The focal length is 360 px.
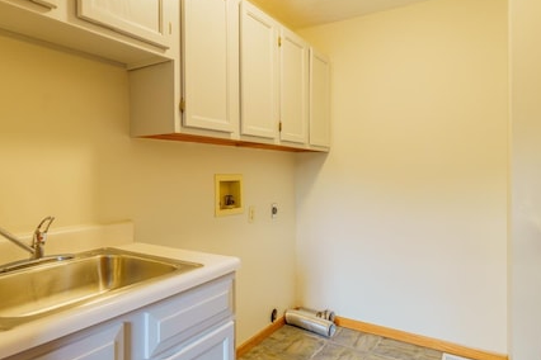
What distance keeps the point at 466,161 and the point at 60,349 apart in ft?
8.14

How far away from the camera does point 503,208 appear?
2355 mm

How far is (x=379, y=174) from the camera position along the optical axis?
107 inches

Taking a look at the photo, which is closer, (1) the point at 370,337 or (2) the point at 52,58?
(2) the point at 52,58

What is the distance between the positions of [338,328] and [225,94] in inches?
81.9

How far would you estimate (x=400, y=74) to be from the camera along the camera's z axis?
8.63 feet

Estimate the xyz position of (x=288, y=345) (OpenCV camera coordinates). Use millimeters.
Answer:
(129, 1185, 2598)

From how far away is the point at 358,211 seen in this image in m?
2.83

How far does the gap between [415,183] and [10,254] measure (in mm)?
2408

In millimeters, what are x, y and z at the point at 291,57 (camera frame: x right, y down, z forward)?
(139, -829, 2388)

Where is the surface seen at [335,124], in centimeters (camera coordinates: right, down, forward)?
(53, -45, 290)

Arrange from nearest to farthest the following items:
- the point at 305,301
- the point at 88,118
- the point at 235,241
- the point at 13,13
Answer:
the point at 13,13 < the point at 88,118 < the point at 235,241 < the point at 305,301

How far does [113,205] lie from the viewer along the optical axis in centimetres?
168

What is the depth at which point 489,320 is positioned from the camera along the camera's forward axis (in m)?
2.42

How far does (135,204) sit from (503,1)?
8.41 ft

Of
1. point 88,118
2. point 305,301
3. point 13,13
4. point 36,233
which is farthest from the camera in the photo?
point 305,301

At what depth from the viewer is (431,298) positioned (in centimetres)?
259

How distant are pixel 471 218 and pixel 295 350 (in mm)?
1511

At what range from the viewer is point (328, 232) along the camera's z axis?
9.74 ft

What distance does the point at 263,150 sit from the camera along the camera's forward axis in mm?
2674

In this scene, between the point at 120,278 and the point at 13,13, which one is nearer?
the point at 13,13

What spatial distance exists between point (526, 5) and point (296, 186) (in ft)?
6.54

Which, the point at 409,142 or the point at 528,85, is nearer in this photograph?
the point at 528,85
